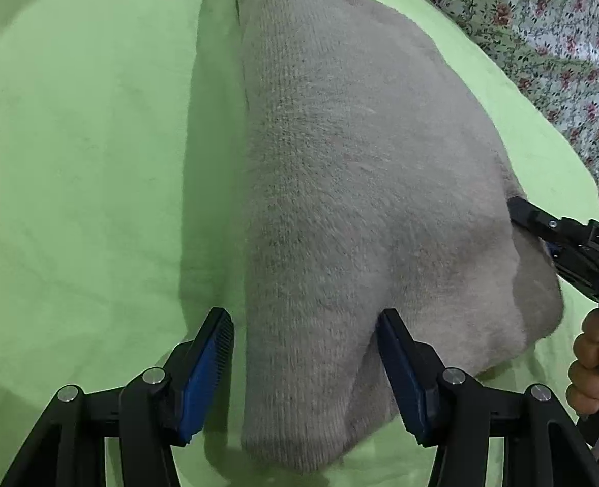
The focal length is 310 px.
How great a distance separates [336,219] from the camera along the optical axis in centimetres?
9.5

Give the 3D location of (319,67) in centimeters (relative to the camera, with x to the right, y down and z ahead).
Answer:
(0.7, -6.8, 10.8)

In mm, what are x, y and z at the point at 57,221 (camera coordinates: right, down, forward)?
(-99, -8, 101)

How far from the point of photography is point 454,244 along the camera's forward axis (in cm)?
13.2

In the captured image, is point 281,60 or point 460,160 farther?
point 460,160

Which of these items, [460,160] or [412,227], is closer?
[412,227]

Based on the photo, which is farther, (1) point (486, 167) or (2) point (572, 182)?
(2) point (572, 182)

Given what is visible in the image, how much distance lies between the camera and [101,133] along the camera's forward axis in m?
0.121

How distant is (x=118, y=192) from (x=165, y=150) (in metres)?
0.031

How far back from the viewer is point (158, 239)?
12.1 cm

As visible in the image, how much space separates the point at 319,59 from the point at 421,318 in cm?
11.6

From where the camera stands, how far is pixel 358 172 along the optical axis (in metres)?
0.102

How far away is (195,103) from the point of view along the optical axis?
0.152m

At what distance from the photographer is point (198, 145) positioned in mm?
144

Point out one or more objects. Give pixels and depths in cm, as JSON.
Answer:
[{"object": "beige knitted garment", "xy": [351, 177], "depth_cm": 10.1}, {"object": "green sheet", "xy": [56, 147], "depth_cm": 10.7}]

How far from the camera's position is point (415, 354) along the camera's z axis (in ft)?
0.283

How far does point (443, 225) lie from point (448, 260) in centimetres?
1.8

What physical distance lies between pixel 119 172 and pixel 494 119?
1.520 ft
